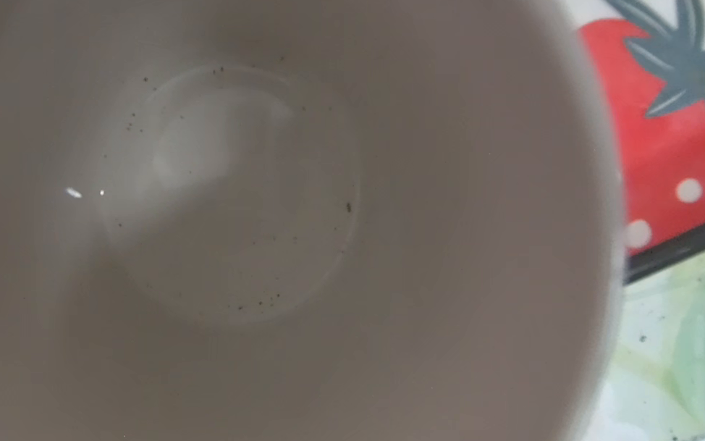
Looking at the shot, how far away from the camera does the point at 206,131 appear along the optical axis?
0.382ft

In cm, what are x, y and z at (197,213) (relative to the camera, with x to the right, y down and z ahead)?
(-4.0, -0.2, 11.9)

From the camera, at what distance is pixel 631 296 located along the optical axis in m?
0.16

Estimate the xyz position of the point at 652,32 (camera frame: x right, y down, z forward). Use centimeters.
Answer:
(7.4, -4.5, 14.4)

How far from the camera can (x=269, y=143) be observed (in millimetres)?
120

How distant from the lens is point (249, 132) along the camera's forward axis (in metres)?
0.12

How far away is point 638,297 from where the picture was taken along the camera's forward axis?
0.16m

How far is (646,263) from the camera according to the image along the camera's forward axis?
0.14 m

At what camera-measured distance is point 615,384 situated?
16.8cm

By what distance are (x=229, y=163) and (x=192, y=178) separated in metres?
0.01

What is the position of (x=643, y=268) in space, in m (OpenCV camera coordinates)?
(0.072, 0.012, 0.143)

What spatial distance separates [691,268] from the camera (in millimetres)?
165

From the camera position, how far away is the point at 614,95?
145 mm
